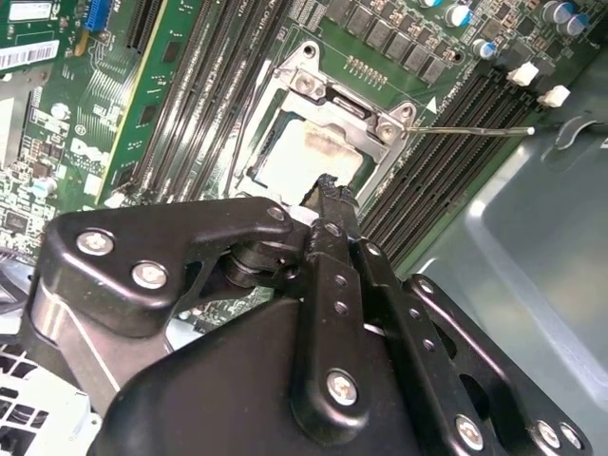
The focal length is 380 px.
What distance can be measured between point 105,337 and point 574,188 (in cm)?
18.6

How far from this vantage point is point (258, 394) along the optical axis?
61 mm

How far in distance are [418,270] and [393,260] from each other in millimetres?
17

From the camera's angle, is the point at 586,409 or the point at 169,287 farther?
the point at 586,409

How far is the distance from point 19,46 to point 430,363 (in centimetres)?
15.4

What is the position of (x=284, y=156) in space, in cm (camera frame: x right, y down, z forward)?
(-0.9, -3.5, 19.0)

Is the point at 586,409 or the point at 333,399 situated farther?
the point at 586,409

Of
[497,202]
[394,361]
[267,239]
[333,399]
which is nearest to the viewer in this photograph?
[333,399]

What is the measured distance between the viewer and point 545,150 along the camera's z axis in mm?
186

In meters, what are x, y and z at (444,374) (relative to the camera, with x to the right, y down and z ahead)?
(0.029, 0.031, 0.077)

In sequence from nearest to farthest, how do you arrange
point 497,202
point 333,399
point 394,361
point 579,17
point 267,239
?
point 333,399
point 394,361
point 267,239
point 579,17
point 497,202

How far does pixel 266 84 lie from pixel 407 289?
0.382ft

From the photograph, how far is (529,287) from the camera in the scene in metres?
0.161

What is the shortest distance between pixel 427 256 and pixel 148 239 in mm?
187

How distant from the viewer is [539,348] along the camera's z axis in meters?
0.145

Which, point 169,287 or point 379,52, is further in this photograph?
point 379,52

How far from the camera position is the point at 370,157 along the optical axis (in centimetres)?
19.3

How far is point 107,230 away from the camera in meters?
0.073

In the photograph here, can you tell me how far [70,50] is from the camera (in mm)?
152

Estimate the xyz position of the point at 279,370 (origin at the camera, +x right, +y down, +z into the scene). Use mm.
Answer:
(-4, 26, 68)

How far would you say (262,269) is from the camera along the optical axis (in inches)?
4.32

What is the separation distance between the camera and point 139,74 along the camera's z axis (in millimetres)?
143

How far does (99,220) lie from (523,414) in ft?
0.327
